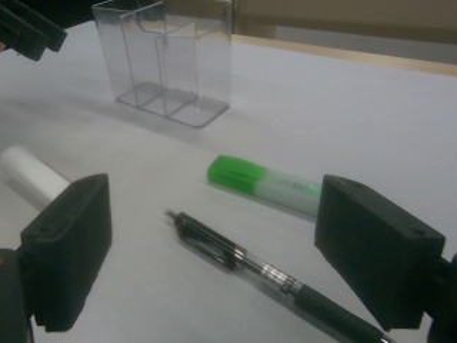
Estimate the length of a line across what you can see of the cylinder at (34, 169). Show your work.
True size ≈ 2.2 cm
Edge pixels: (22, 184), (41, 161)
Apparent size = √((41 - 22)² + (184 - 161)²) = 30 px
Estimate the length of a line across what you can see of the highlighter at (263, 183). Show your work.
True size ≈ 2.3 cm
Edge pixels: (259, 198), (269, 168)
Apparent size = √((269 - 259)² + (198 - 168)²) = 32 px
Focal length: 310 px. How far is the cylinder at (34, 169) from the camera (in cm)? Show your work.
Depth = focal length × true size / apparent size = 310 × 2.2 / 30 = 22.7 cm
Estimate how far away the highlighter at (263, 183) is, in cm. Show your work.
Depth = focal length × true size / apparent size = 310 × 2.3 / 32 = 22.3 cm
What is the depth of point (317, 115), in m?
0.306
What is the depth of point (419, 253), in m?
0.065
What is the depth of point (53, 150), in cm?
29.5
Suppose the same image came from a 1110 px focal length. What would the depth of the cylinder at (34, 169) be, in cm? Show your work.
Depth = focal length × true size / apparent size = 1110 × 2.2 / 30 = 81.4 cm
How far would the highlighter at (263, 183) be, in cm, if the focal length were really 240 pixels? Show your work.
Depth = focal length × true size / apparent size = 240 × 2.3 / 32 = 17.2 cm
